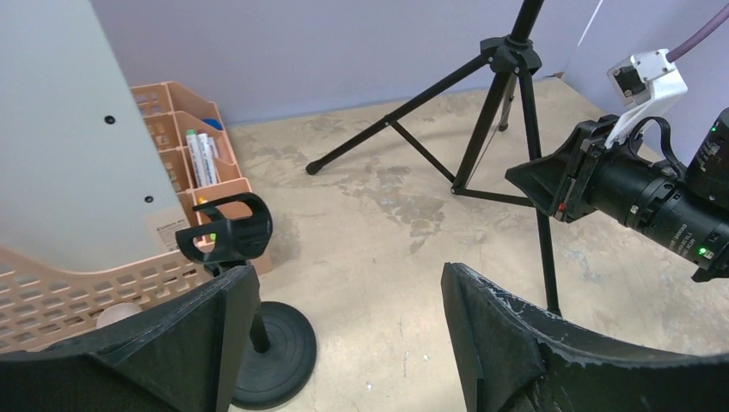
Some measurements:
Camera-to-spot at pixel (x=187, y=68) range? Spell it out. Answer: Fifty-seven centimetres
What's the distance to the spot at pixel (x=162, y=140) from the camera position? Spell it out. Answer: Fifty centimetres
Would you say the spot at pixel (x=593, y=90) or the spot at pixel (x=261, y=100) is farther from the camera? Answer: The spot at pixel (x=593, y=90)
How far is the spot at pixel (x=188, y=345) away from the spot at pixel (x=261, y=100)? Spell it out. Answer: Sixty-three centimetres
